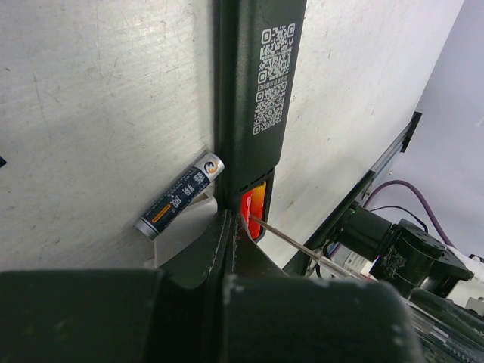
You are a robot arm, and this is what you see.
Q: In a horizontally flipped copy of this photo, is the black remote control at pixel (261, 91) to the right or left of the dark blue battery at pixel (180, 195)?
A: left
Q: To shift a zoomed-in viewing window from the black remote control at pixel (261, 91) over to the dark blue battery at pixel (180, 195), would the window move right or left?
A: left
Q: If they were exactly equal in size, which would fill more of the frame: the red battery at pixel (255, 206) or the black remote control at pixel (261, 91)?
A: the black remote control
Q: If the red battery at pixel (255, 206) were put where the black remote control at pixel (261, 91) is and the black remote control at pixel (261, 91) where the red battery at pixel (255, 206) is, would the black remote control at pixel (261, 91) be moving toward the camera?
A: no
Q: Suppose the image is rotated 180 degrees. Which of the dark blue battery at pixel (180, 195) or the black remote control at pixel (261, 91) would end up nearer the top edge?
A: the dark blue battery
